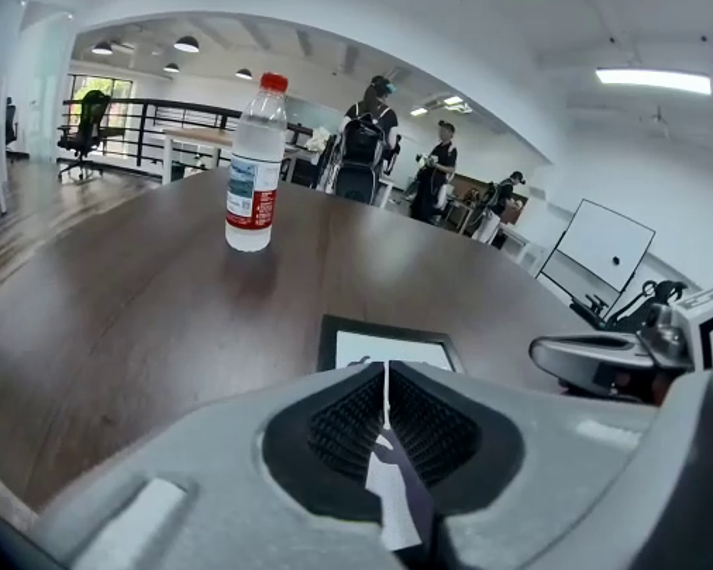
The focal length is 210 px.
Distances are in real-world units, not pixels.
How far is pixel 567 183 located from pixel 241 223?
426.1 centimetres

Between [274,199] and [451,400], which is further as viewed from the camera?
[274,199]

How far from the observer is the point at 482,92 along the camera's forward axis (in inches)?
70.10

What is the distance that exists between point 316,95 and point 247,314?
531.8 centimetres

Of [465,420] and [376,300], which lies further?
[376,300]

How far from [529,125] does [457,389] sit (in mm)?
3922

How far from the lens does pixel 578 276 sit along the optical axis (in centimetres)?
208.0

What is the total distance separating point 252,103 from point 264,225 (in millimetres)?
154

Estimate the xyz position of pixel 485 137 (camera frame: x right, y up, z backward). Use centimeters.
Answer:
(292.8, 341.1, -364.3)

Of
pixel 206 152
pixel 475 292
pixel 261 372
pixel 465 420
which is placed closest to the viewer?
pixel 465 420

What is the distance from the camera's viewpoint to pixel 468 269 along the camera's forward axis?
48.9 cm

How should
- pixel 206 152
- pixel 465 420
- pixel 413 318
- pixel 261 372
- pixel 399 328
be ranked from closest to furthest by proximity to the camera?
1. pixel 465 420
2. pixel 261 372
3. pixel 399 328
4. pixel 413 318
5. pixel 206 152

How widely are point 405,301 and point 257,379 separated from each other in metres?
0.21

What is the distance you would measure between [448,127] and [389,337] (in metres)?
3.17

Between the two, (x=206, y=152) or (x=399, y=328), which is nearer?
(x=399, y=328)

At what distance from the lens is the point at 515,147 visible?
2976 millimetres

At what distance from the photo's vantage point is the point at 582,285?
2.02 meters

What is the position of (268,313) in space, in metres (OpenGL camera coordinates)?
(-0.089, -0.029, -0.214)

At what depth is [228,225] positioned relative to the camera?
0.857 feet

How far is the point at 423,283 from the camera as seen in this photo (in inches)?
14.18

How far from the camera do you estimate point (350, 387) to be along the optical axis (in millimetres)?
89

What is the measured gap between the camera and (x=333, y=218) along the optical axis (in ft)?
1.61

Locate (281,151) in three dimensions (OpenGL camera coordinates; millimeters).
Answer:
(-97, 159, -226)
